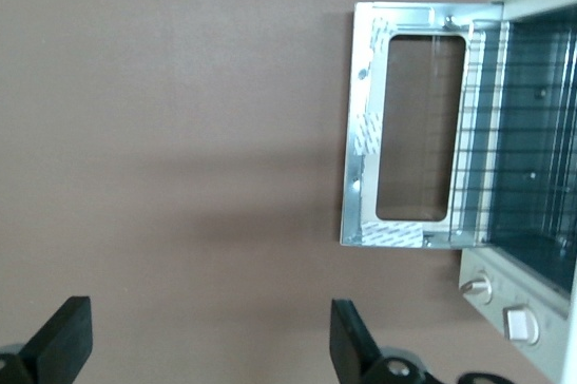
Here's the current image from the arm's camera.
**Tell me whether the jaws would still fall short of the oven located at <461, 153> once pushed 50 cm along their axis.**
No.

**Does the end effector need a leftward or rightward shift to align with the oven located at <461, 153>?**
Right.

